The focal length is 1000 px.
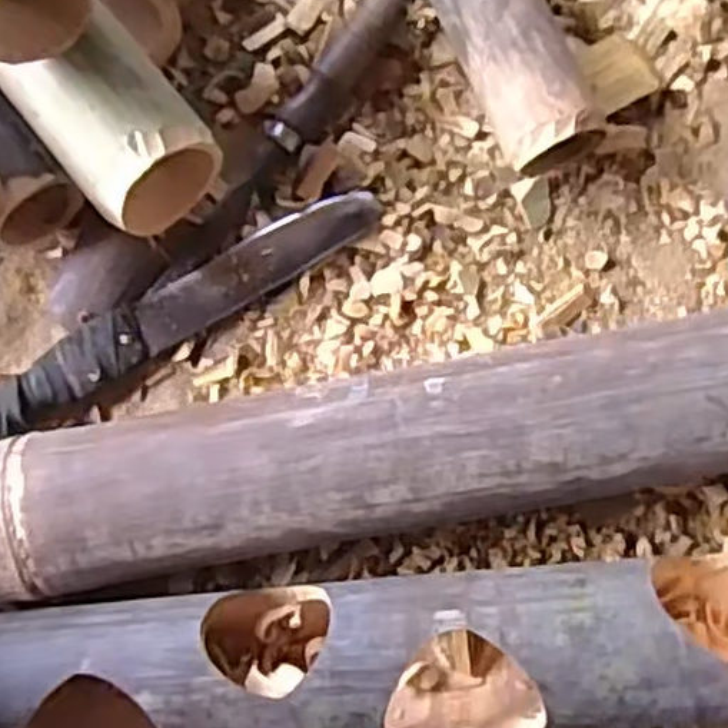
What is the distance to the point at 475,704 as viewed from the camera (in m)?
0.52

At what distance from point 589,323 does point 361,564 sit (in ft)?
0.61

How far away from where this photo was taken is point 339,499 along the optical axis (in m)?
0.49

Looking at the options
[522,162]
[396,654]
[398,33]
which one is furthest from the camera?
[398,33]

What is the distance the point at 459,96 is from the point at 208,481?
0.891 ft

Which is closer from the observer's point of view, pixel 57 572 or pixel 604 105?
pixel 57 572

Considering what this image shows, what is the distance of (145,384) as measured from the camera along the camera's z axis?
57.6 cm

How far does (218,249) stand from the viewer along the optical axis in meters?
0.58

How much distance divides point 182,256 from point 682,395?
28.7 cm

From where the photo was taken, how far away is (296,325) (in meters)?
0.58

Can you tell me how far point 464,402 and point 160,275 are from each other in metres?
0.20

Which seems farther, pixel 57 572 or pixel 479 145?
pixel 479 145

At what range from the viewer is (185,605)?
49.7 cm

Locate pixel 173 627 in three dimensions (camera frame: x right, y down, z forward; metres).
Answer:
(-0.093, 0.128, 0.487)

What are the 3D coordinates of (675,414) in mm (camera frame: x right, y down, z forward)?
(149, 24, 481)

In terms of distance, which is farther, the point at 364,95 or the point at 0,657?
the point at 364,95

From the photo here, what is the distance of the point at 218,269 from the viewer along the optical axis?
0.58 meters

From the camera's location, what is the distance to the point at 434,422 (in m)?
0.48

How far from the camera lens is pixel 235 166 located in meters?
0.60

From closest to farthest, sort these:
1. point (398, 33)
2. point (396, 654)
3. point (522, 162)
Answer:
point (396, 654), point (522, 162), point (398, 33)

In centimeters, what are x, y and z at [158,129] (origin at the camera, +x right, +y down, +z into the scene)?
(-10.3, -11.7, 49.6)

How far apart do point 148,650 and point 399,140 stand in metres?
0.31

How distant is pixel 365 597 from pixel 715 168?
1.021 feet
